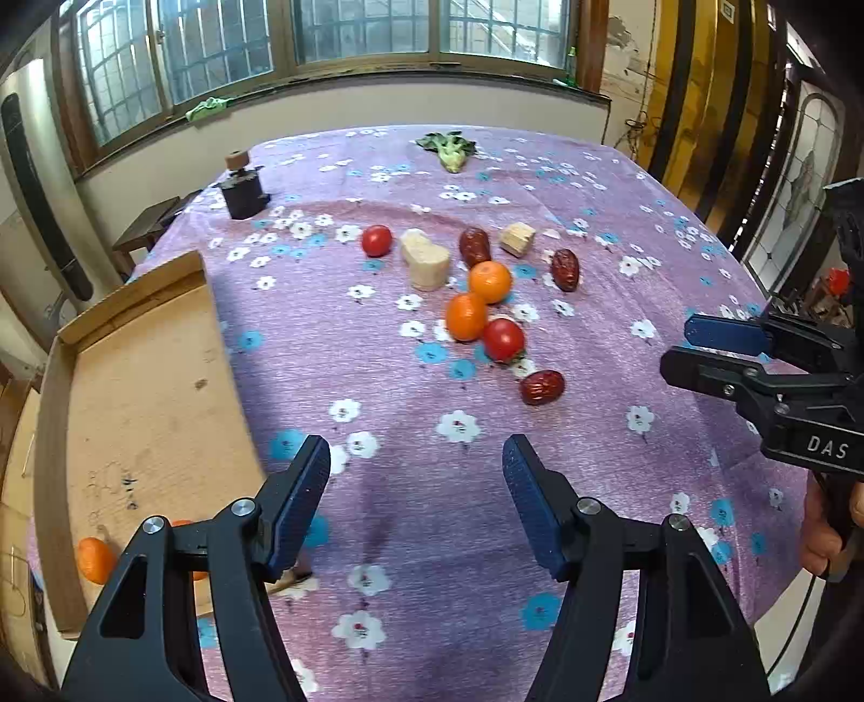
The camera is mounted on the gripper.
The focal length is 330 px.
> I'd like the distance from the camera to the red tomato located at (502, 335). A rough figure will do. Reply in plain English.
The depth is 215 millimetres.
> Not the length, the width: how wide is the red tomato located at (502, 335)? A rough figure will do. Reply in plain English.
Around 29 millimetres across.
